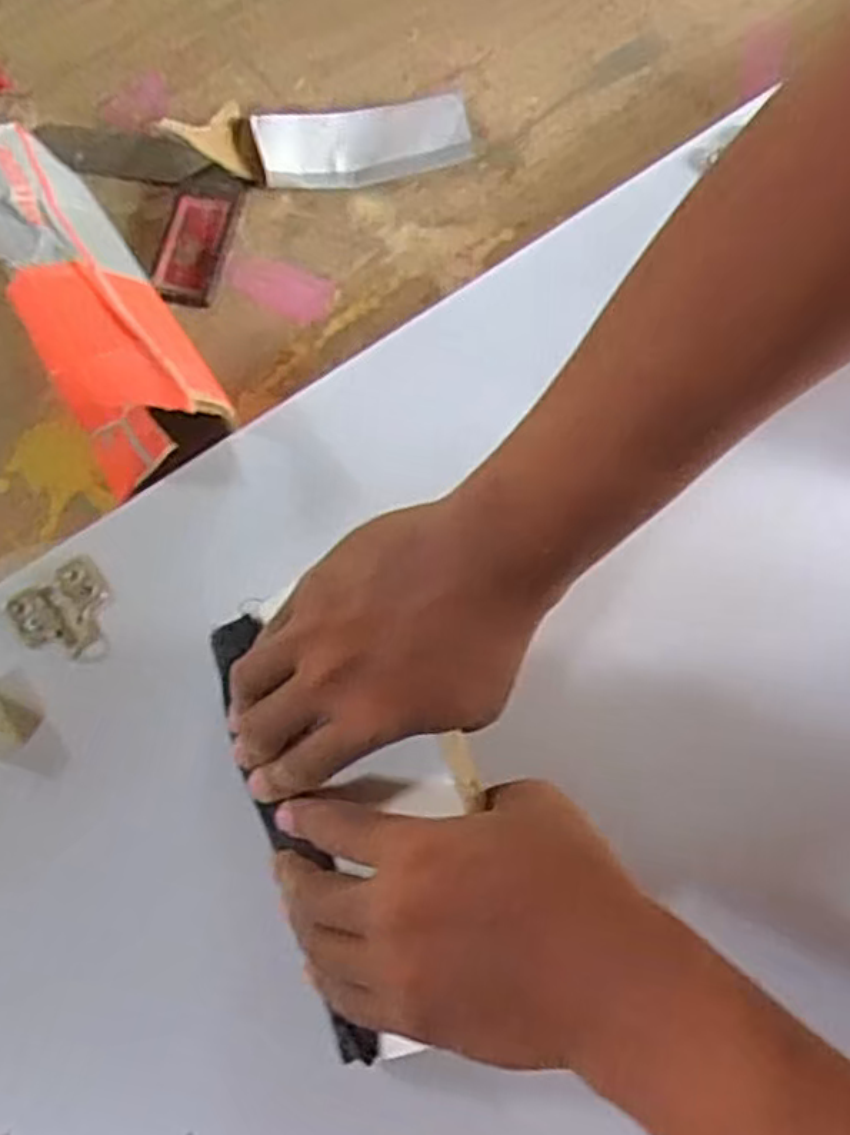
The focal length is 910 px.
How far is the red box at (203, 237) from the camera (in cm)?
58.3
